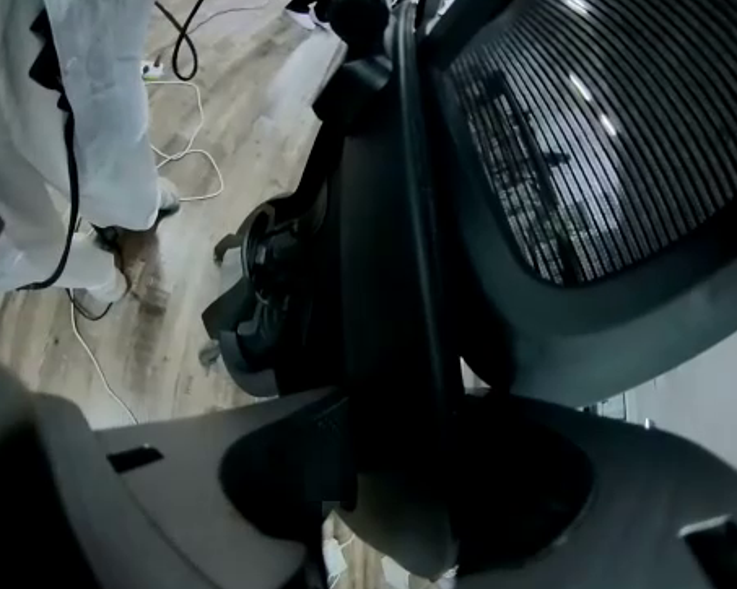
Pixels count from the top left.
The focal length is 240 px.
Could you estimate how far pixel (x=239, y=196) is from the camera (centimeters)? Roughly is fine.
97 centimeters.

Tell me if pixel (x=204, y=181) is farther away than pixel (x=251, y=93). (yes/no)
No.

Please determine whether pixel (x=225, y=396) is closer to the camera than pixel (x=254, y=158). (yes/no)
Yes.

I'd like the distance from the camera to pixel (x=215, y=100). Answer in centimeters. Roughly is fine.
89 centimeters.

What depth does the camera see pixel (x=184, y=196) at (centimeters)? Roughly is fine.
82 centimeters.

